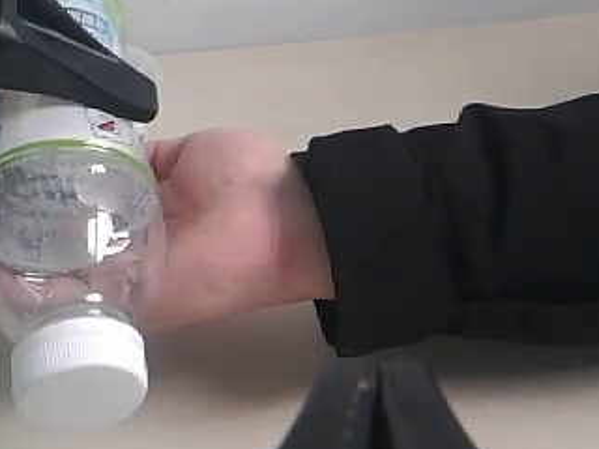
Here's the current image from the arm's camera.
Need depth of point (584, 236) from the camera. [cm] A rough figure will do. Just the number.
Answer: 32
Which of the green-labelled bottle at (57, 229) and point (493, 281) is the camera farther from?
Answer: point (493, 281)
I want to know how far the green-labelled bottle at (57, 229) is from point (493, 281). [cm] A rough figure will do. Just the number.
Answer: 15
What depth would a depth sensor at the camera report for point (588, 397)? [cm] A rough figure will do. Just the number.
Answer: 36
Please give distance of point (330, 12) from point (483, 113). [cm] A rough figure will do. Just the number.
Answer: 33
